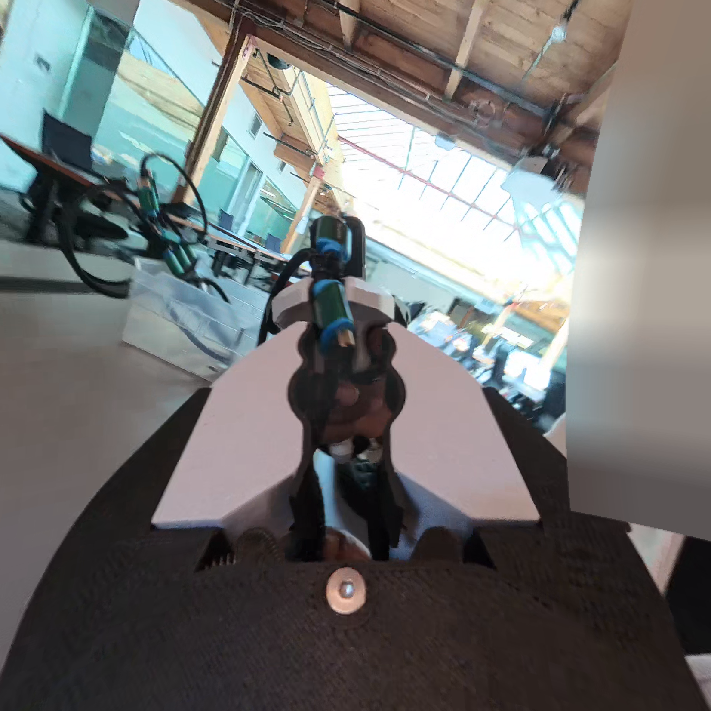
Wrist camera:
What's the distance from my viewpoint to the point at (333, 61)? Give it in m. No need to be exact.
=> About 3.9 metres.
Between the point at (414, 318) and the point at (257, 31), what's closest to the camera?
=> The point at (414, 318).
For my depth test, please say which of the point at (228, 69) and the point at (368, 7) is the farther object.
=> The point at (228, 69).
